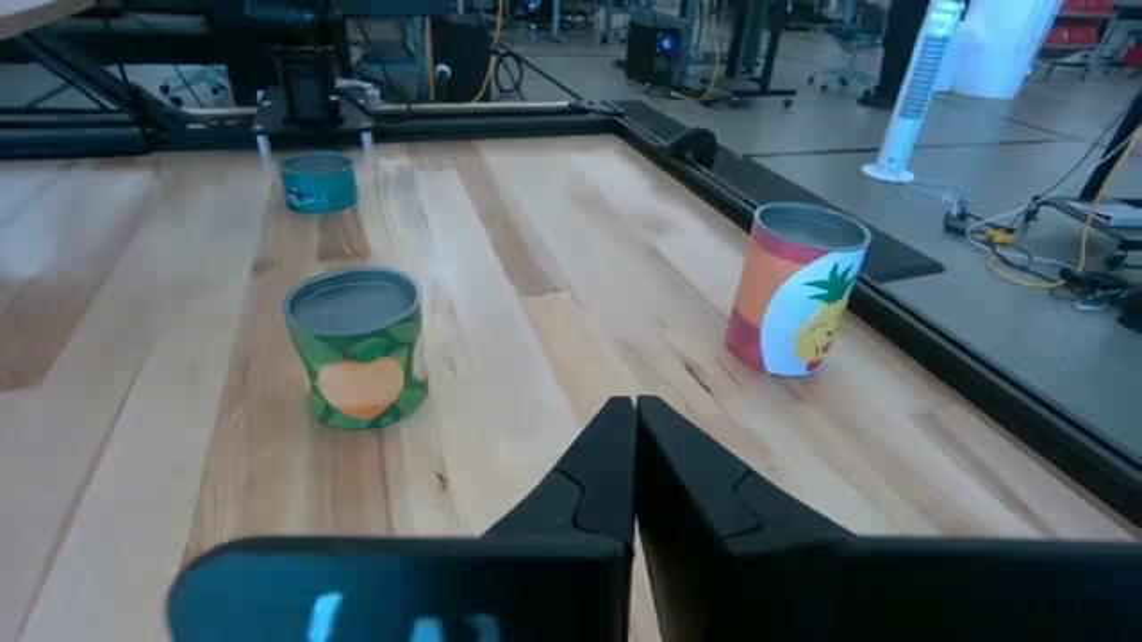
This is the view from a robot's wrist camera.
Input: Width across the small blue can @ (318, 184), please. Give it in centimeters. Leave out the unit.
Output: 6.2
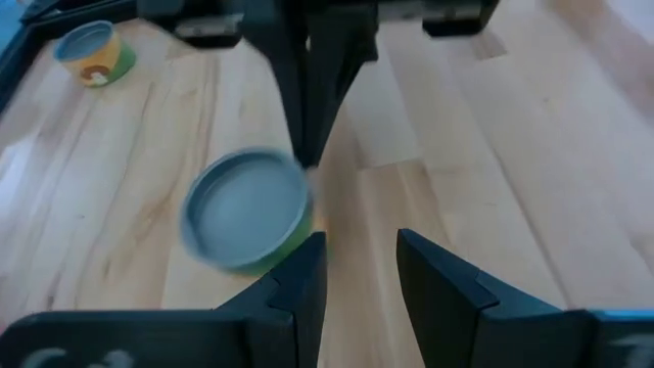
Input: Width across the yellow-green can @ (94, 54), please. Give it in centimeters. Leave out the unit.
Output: 5.8
